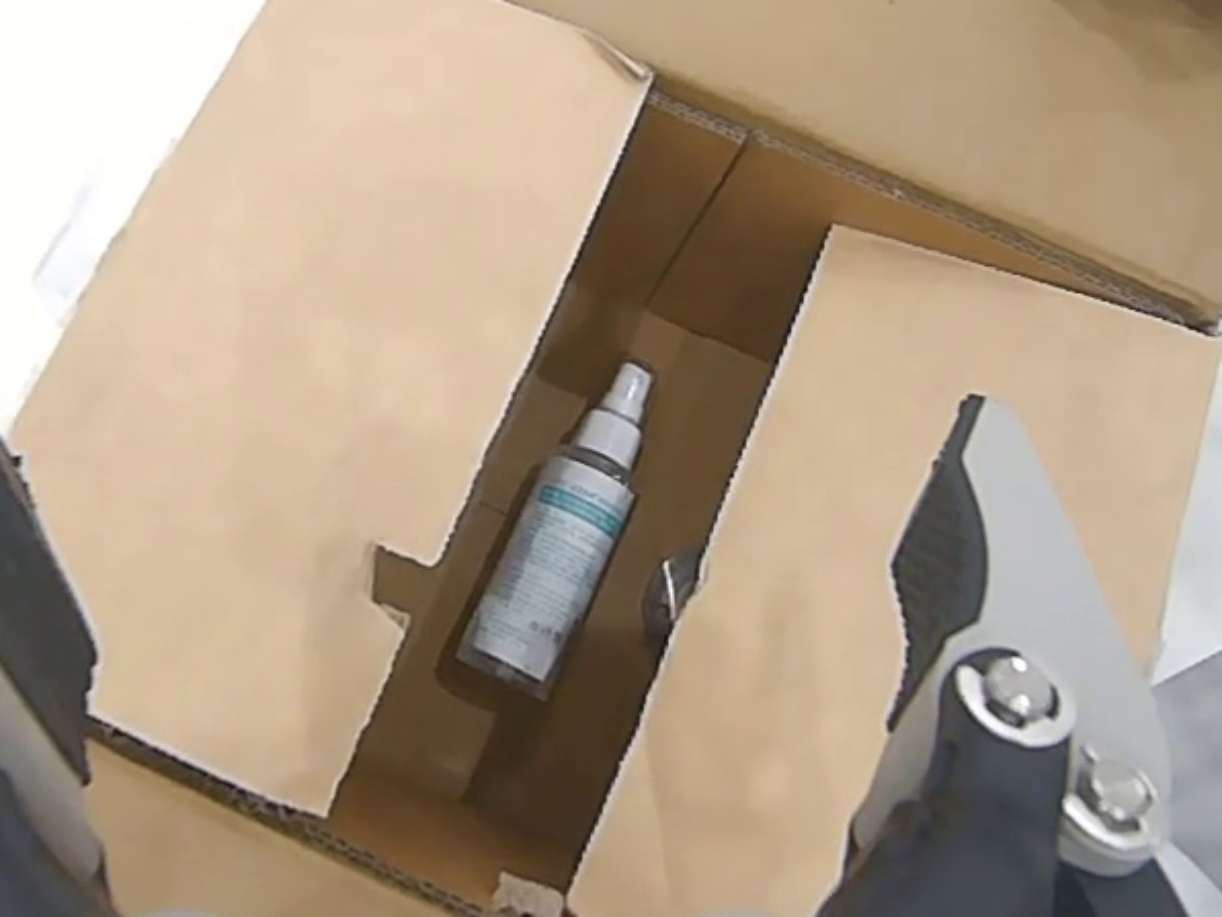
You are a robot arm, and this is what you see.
[request] Quick one: is the spray bottle under 2.6 cm wide? (yes/no)
[reply] no
[request] Give me the depth of the spray bottle. A rough figure will do.
[reply] 37 cm
[request] How long is the spray bottle at its longest point? A rough figure will do.
[reply] 14 cm
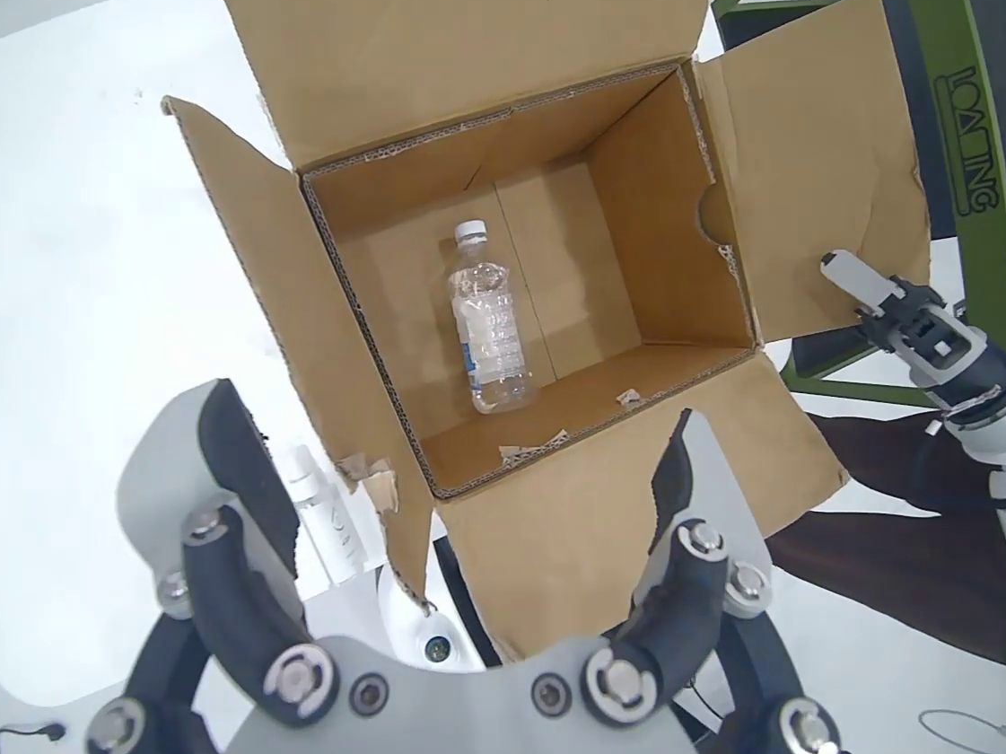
[request] Quick one: is the bottle under 10 cm wide? (yes/no)
[reply] yes
[request] Give me the depth of the bottle. A rough figure will do.
[reply] 41 cm
[request] How long is the bottle at its longest point? A rough figure will do.
[reply] 18 cm
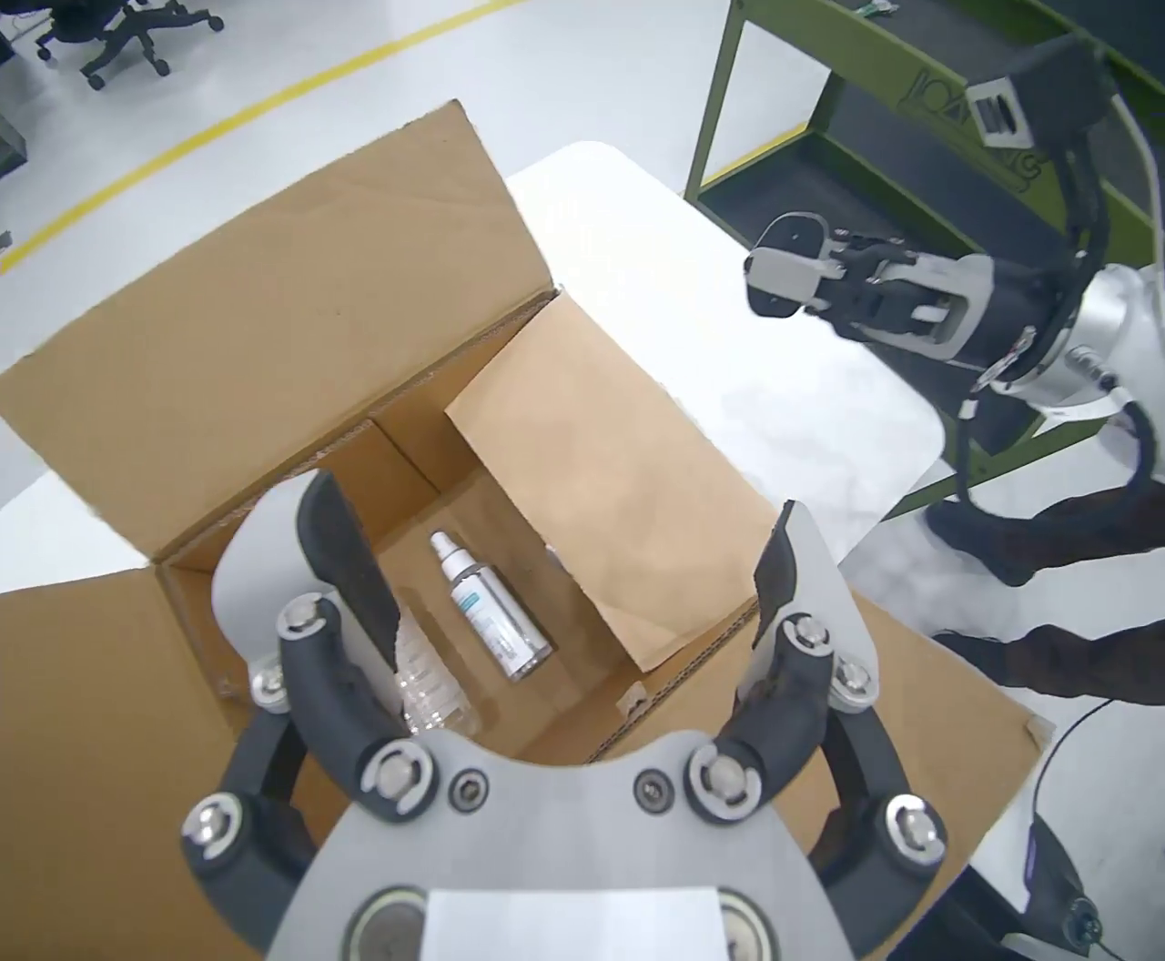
[request] Give me the depth of the small spray bottle. A rough figure will do.
[reply] 35 cm
[request] How long is the small spray bottle at its longest point? A rough figure will do.
[reply] 14 cm
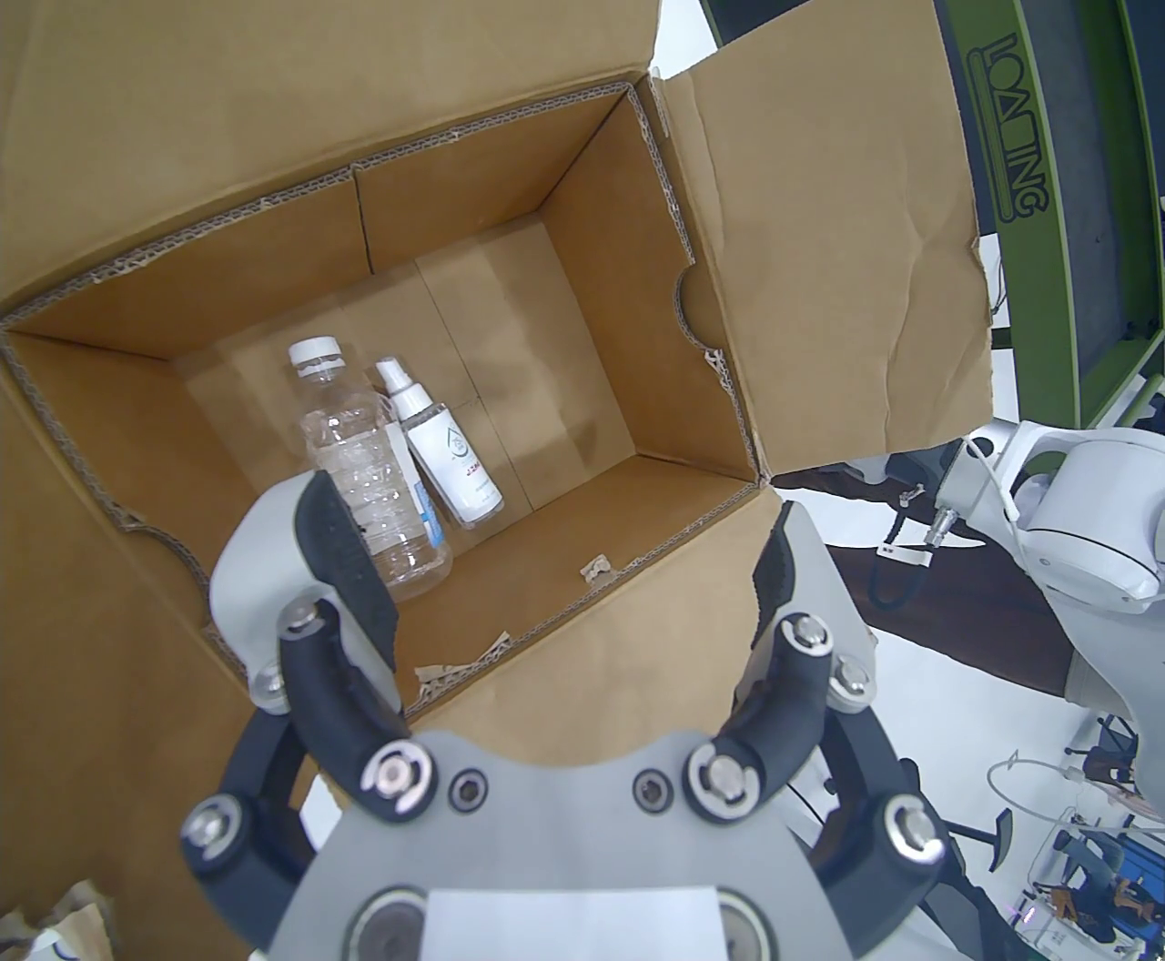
[request] Give me the depth of the small white spray bottle. A rough figure will do.
[reply] 32 cm
[request] How long is the small white spray bottle at its longest point? A rough figure will do.
[reply] 14 cm
